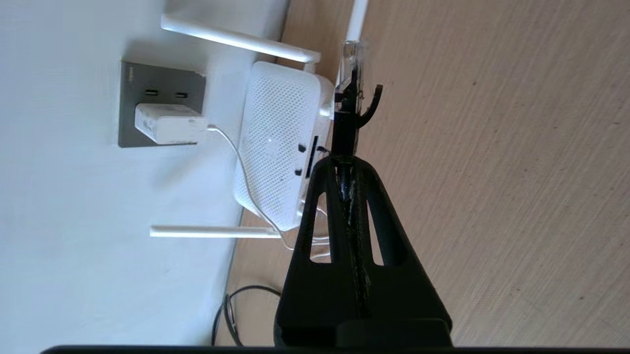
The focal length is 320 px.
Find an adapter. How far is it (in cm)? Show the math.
Location: (169, 124)
Edges: (134, 123), (207, 126)
Apparent size = sqrt((207 - 134)^2 + (126 - 123)^2) = 73 px
Actual size: about 7.1 cm
Distance from the camera = focal length * actual size / apparent size = 320 * 7.1 / 73 = 31.1 cm
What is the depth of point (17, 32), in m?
0.244
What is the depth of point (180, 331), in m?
0.550
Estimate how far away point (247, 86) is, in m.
0.409
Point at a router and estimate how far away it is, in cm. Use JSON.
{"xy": [278, 142], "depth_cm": 39.3}
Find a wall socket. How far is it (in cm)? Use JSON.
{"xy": [148, 88], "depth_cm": 31.9}
